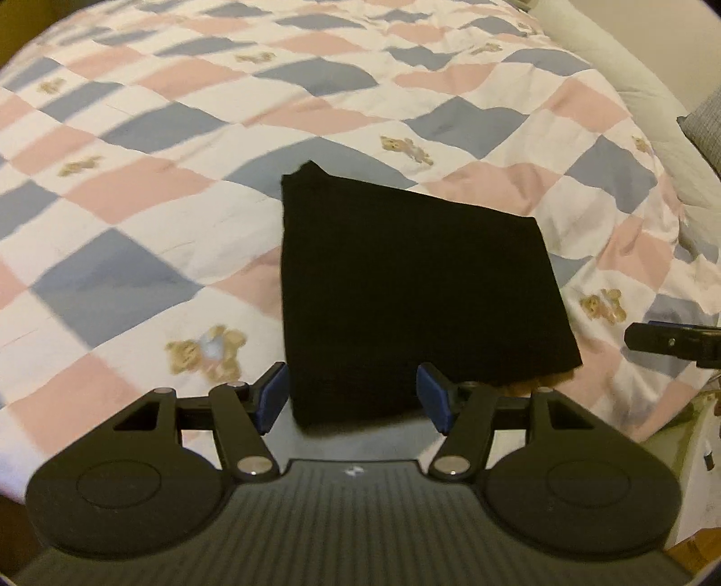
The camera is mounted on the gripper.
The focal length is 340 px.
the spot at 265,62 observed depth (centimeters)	48.6
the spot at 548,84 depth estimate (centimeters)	40.1
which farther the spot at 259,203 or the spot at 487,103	spot at 487,103
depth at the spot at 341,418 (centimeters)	25.0
